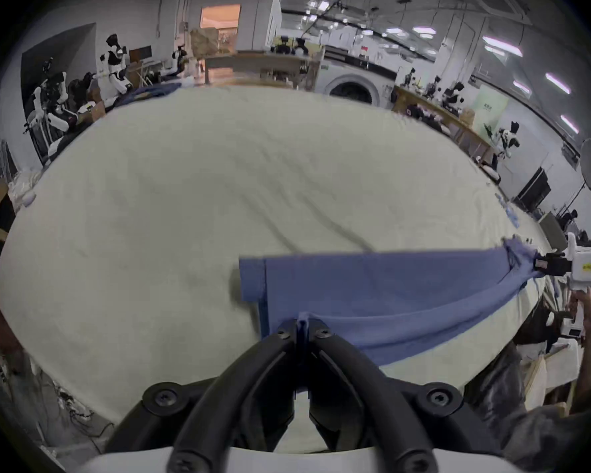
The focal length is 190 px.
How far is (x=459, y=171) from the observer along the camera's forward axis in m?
0.51

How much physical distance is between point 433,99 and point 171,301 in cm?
600.8

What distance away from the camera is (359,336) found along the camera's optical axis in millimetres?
141

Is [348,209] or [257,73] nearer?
[348,209]

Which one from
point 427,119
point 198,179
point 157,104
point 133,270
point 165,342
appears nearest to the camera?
point 165,342

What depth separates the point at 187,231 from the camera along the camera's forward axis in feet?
0.62

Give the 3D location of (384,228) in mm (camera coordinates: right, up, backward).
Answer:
(122, 11, -244)

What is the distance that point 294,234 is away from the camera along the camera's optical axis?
213 millimetres

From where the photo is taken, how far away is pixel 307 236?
0.21 meters

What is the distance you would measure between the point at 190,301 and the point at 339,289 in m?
0.14

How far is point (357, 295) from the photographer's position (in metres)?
0.16

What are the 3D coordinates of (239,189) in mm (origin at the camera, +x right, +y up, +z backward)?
(-75, 62, -239)

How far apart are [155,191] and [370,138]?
50.7 centimetres

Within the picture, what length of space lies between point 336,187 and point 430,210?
19.6 centimetres

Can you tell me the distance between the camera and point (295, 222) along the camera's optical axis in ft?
0.73

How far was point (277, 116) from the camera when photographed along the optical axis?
0.42m

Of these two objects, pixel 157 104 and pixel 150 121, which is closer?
pixel 150 121

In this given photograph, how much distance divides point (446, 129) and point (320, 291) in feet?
16.15

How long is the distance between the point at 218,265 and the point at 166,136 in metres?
0.34

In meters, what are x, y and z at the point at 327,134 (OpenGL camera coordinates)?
(0.074, 0.241, -0.400)

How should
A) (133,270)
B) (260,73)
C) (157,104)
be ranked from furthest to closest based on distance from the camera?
1. (260,73)
2. (157,104)
3. (133,270)

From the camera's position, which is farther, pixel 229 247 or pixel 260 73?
pixel 260 73

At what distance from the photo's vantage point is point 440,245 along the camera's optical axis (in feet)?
0.82
